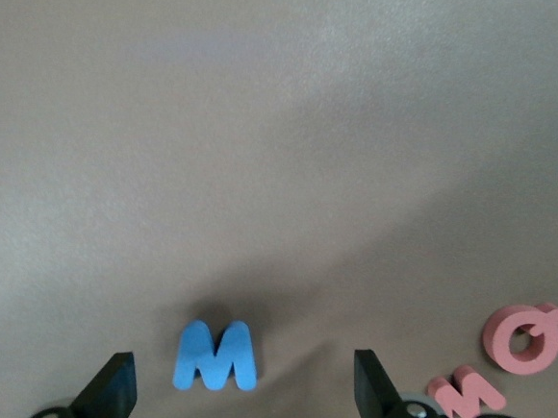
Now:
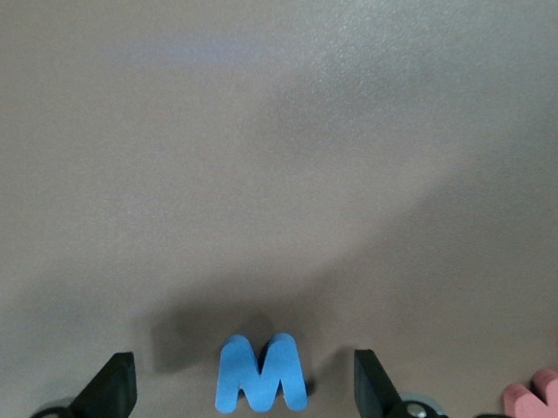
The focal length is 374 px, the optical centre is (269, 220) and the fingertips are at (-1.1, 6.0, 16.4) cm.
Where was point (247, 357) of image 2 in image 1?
[205, 340]
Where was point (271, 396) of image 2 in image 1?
[224, 376]
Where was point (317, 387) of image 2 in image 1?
[266, 372]
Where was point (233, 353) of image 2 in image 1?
[192, 336]
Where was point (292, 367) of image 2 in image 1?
[245, 351]
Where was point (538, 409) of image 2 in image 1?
[454, 399]
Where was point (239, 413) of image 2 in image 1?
[194, 390]
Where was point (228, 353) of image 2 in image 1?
[188, 336]
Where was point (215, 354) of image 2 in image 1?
[175, 336]
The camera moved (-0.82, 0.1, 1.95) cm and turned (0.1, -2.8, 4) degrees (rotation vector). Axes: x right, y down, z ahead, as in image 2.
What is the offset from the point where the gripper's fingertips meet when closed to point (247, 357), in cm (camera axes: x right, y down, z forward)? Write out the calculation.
Match in image 1: (205, 340)
Lens distortion: small
Corrected for the turn = (205, 340) rotated by (-0.1, 2.8, -4) degrees = (232, 343)
Disparity in x = 232 - 247 = -15 px
Pixels from centre = 232 - 269 = -37 px
Depth = (focal length × move right - pixels from centre × move ahead) / disparity = (374 × (-0.82) - (-37) × 1.95) / (-15) = (-306.68 - (-72.15)) / (-15) = -234.53 / (-15) = 15.6 cm
Right of the camera = (x - centre x) × depth / focal length = (247 - 269) × 15.6 / 374 = -0.9 cm
Down from the camera = (y - centre y) × depth / focal length = (357 - 220) × 15.6 / 374 = 5.7 cm
Offset = (right, down, depth) - fingertips = (-0.9, 5.7, 15.6) - (-1.1, 6.0, 16.4) = (0.2, -0.3, -0.8) cm
Would closing now pinch that exact spot? yes
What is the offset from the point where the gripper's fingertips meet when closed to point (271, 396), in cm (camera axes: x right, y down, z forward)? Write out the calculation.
Match in image 1: (224, 376)
Lens distortion: small
Corrected for the turn = (224, 376) rotated by (-0.1, 2.8, -4) degrees = (253, 378)
Disparity in x = 253 - 271 = -18 px
Pixels from centre = 253 - 269 = -16 px
Depth = (focal length × move right - pixels from centre × move ahead) / disparity = (374 × (-0.82) - (-16) × 1.95) / (-18) = (-306.68 - (-31.2)) / (-18) = -275.48 / (-18) = 15.3 cm
Right of the camera = (x - centre x) × depth / focal length = (271 - 269) × 15.3 / 374 = 0.1 cm
Down from the camera = (y - centre y) × depth / focal length = (396 - 220) × 15.3 / 374 = 7.2 cm
Offset = (right, down, depth) - fingertips = (0.1, 7.2, 15.3) - (-1.1, 6.0, 16.4) = (1.2, 1.2, -1.1) cm
Would closing now pinch that exact spot? maybe
